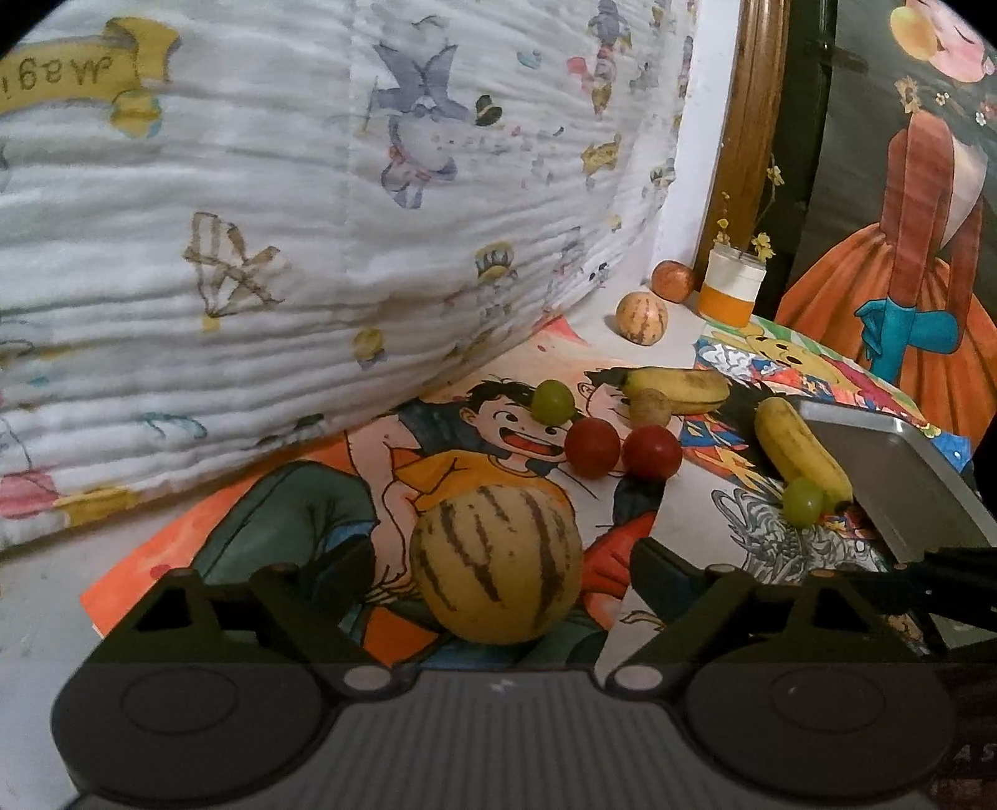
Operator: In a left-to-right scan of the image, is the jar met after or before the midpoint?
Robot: after
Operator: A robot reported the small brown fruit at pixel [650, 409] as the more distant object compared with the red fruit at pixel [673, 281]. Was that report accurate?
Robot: no
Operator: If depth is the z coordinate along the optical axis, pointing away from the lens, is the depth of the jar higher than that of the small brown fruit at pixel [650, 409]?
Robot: yes
